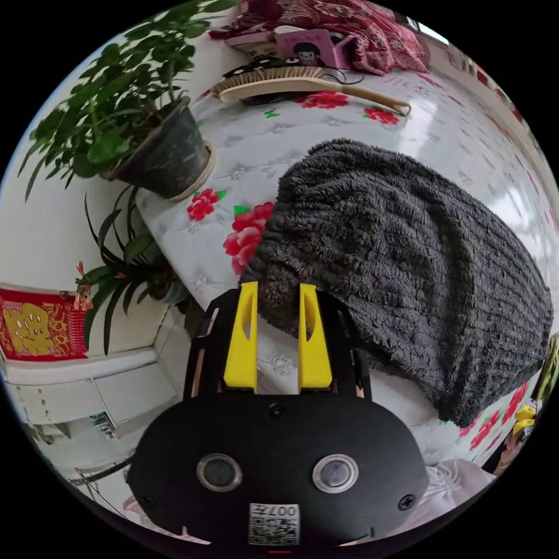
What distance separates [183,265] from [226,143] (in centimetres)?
31.2

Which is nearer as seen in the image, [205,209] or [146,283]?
[205,209]

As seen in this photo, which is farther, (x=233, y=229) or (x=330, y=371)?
(x=233, y=229)

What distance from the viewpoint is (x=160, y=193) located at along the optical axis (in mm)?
266

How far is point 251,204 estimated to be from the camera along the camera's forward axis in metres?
0.260

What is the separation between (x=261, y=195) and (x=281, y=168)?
0.214ft

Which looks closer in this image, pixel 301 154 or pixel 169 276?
pixel 301 154

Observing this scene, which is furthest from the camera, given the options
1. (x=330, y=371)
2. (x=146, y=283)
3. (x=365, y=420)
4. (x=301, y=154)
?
(x=146, y=283)

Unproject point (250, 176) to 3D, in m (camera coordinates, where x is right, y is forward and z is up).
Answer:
(-0.060, 0.268, 0.202)

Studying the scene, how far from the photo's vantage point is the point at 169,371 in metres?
1.373

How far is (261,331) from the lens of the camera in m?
0.230

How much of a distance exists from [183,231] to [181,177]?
0.368ft

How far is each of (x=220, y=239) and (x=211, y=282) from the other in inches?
3.00

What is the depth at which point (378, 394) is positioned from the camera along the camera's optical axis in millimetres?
181

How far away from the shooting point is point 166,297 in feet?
2.128

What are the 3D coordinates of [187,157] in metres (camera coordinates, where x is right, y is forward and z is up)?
(-0.177, 0.219, 0.233)

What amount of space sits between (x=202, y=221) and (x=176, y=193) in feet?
0.345

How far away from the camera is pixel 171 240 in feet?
0.992

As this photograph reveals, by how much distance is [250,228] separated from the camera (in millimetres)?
255

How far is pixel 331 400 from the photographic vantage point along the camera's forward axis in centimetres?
4.8

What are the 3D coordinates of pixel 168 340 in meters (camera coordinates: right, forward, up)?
(-1.177, 1.394, -0.589)

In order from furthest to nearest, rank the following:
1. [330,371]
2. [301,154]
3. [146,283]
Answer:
[146,283] → [301,154] → [330,371]

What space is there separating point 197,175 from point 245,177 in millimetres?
107
